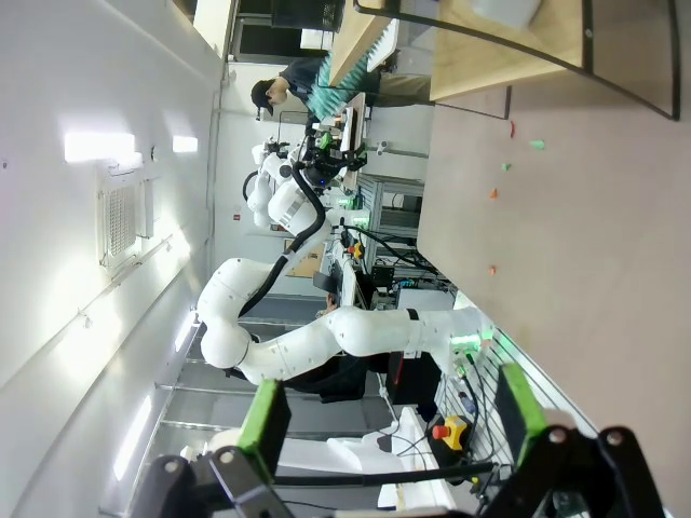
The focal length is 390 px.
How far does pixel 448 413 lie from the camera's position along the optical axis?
1101 mm

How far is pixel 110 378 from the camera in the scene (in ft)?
8.360

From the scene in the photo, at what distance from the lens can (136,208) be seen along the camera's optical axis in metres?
3.004

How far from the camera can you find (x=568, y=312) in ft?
1.559

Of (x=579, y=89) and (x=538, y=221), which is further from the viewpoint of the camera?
(x=538, y=221)

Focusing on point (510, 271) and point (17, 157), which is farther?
point (17, 157)

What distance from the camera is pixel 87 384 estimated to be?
7.126 feet

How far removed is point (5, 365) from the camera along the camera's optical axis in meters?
1.356

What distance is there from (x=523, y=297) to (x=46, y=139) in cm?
228.9

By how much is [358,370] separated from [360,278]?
2.293 feet

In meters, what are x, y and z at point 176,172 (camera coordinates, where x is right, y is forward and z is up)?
(-1.774, 4.026, 1.078)

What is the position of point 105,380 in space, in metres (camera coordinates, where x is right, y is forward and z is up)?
(-1.682, 2.439, -0.810)

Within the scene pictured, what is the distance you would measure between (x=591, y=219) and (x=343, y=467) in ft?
2.627

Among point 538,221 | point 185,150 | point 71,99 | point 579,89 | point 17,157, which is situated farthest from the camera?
point 185,150

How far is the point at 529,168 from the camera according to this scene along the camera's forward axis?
581mm

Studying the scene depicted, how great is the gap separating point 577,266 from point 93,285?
2.721 meters

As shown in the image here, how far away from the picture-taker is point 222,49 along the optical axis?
15.870ft

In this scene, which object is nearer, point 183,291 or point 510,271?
point 510,271

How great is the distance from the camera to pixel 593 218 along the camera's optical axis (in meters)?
0.434

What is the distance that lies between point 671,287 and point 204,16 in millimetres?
6007

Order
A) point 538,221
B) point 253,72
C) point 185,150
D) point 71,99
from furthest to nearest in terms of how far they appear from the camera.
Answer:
point 253,72, point 185,150, point 71,99, point 538,221

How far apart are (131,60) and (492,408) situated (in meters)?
3.239

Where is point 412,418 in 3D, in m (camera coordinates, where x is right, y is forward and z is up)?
(0.238, 1.144, -0.463)
